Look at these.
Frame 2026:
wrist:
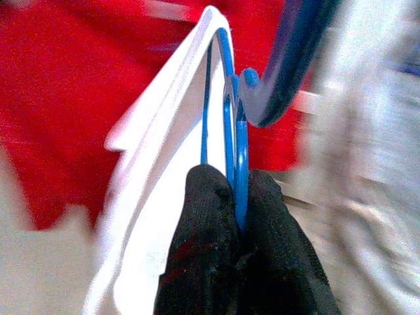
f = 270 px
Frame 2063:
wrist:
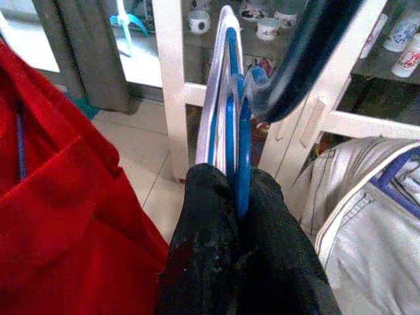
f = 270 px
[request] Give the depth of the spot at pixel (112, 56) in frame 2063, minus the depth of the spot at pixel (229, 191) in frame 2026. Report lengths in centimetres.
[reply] 103.9 centimeters
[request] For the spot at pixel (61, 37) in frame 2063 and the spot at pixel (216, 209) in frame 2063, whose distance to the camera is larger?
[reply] the spot at pixel (61, 37) in frame 2063
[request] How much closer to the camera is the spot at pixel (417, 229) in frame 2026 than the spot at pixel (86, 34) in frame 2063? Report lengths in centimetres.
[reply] 68.7 centimeters
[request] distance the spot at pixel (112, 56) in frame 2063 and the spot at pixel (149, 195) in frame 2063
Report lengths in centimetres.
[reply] 60.4 centimeters
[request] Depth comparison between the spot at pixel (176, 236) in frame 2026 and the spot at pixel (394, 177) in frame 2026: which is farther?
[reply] the spot at pixel (394, 177) in frame 2026
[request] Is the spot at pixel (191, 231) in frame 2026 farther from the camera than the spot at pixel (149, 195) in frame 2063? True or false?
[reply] false
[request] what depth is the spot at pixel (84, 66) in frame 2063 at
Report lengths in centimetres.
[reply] 114.3 centimeters
